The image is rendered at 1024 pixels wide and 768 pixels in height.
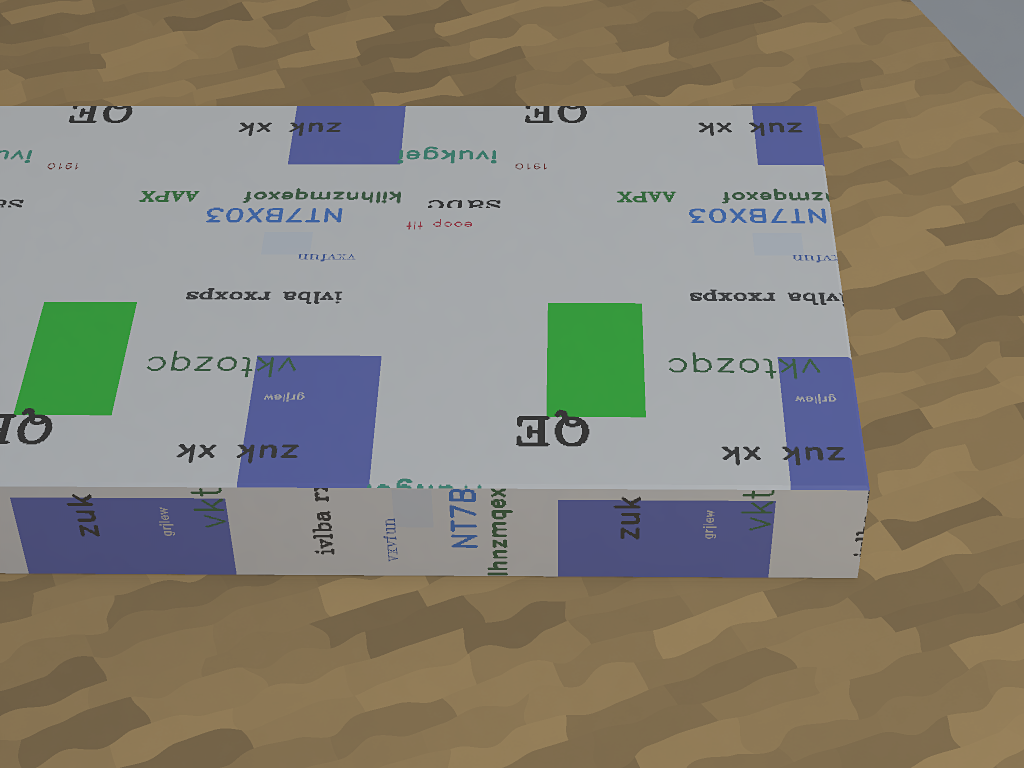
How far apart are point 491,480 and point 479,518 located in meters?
0.012

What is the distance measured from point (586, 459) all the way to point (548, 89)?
0.671ft

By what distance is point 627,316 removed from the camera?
564mm

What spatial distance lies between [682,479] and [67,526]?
0.152 meters

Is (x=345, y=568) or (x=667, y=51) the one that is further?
(x=667, y=51)

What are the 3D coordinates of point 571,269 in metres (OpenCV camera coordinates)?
(0.016, -0.031, 0.579)

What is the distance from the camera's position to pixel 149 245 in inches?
23.18

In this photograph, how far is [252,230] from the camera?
59.3cm

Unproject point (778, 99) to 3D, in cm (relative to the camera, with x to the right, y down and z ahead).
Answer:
(8.5, -9.1, 69.0)

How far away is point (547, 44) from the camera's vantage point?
2.345 ft

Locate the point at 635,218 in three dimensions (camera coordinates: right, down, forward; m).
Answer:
(0.034, -0.046, 0.594)

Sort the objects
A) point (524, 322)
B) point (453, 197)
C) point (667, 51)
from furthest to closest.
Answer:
point (667, 51) → point (453, 197) → point (524, 322)

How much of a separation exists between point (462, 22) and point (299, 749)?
30.4 centimetres

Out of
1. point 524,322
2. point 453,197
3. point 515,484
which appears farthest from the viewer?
point 453,197

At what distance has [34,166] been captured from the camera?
61.6 centimetres

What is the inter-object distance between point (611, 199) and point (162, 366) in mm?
135

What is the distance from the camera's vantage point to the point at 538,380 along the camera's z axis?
0.547 m

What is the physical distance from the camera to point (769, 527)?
52.8cm

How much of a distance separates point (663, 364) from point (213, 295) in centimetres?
12.1

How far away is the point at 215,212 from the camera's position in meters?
0.599

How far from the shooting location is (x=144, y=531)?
53.3 cm
